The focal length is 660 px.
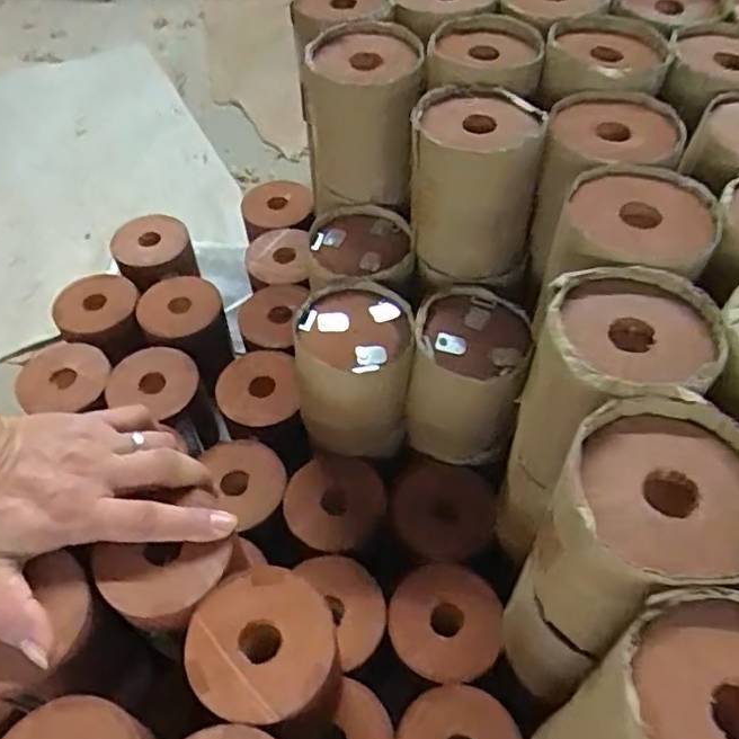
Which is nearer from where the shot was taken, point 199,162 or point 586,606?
point 586,606

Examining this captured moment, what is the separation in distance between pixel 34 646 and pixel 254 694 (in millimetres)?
116

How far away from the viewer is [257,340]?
607 mm

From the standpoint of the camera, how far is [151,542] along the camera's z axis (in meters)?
0.379

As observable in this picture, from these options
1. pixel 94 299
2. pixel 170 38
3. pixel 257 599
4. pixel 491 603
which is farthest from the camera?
pixel 170 38

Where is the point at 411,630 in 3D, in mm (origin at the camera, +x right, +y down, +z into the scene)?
(28, 176, 448)

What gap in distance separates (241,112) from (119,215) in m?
0.327

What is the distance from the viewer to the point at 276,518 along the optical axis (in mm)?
498

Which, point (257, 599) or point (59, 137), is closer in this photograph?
point (257, 599)

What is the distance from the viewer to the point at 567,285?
0.342m

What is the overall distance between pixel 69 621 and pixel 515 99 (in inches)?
16.60

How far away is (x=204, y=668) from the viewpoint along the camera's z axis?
341mm

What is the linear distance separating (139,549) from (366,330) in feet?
0.681

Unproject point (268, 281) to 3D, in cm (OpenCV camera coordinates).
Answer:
(-9.9, -8.7, 64.7)

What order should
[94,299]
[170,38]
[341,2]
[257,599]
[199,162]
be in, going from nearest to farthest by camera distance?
1. [257,599]
2. [341,2]
3. [94,299]
4. [199,162]
5. [170,38]

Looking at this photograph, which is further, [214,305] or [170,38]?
[170,38]

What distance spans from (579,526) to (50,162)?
1097 mm

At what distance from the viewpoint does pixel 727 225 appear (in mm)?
362

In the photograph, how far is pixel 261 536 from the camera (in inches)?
19.33

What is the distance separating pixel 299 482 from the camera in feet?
1.668

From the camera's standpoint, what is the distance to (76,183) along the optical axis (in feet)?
3.442

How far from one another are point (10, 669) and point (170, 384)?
0.272 meters

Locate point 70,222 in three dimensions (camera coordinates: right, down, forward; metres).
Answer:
(-0.456, -0.224, 1.006)
